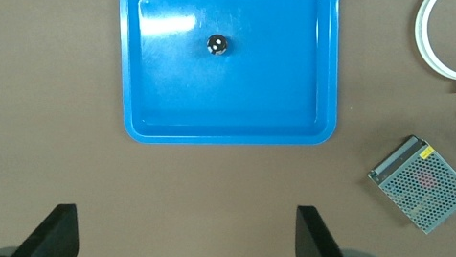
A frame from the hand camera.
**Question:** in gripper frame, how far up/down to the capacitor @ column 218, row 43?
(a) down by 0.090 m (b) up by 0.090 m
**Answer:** b

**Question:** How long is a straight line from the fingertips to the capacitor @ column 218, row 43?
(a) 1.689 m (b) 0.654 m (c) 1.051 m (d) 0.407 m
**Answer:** d

